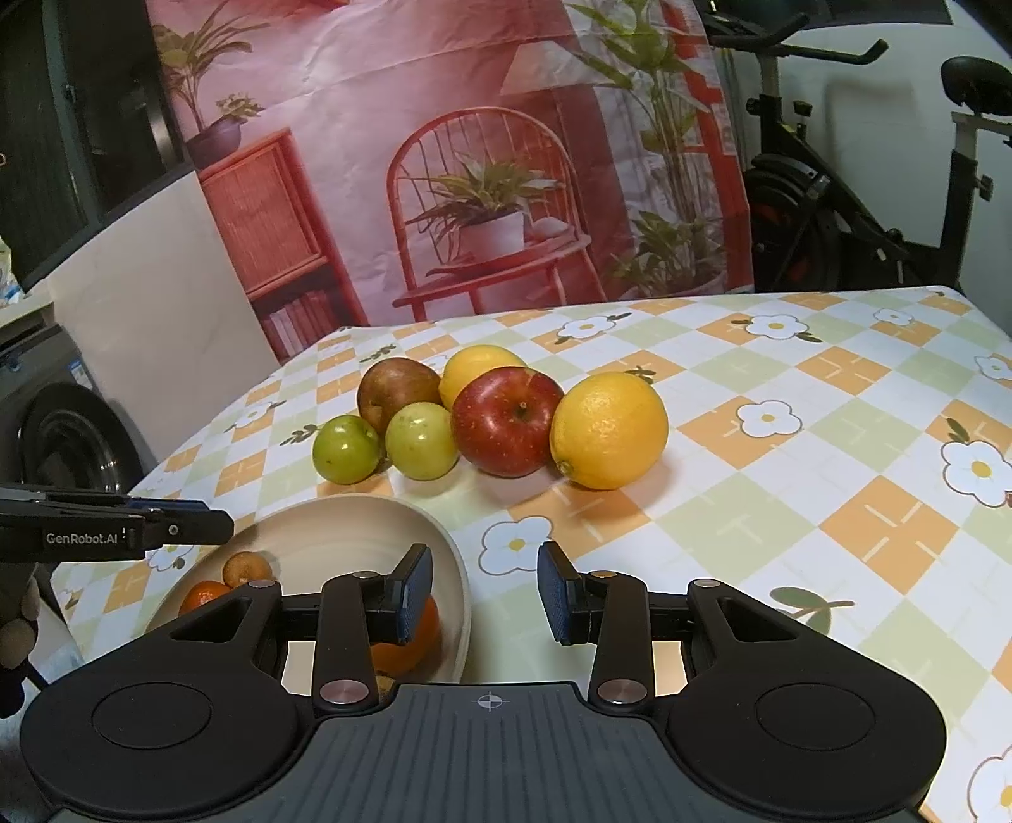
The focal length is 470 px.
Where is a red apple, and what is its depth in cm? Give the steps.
Location: (506, 421)
Opposite edges: (493, 475), (514, 366)
Size in the image = √((514 − 493)² + (475 − 366)²) = 111 px
Physical size ≈ 6.1 cm
Depth = focal length × physical size / size in the image = 470 × 6.1 / 111 = 25.8 cm
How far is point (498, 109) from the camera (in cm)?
80.0
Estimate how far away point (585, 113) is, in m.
0.84
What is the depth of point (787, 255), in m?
1.03
